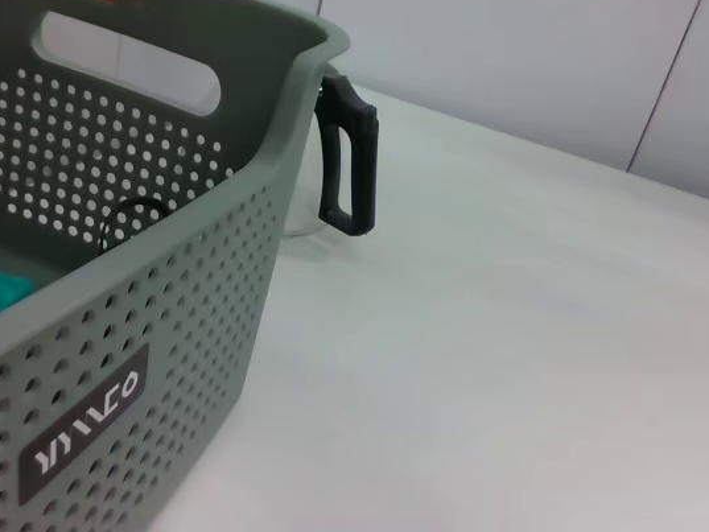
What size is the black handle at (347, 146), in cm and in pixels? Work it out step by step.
True span ≈ 11.1 cm
Edges: (345, 76), (351, 235)
Apparent span = √((351 − 345)² + (235 − 76)²) = 159 px
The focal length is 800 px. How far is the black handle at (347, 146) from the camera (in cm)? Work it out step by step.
Depth = focal length × true span ÷ apparent span = 800 × 11.1 ÷ 159 = 55.8 cm
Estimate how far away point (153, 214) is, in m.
0.43
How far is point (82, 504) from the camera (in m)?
0.26
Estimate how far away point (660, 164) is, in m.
0.90
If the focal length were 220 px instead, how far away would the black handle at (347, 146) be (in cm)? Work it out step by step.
Depth = focal length × true span ÷ apparent span = 220 × 11.1 ÷ 159 = 15.4 cm
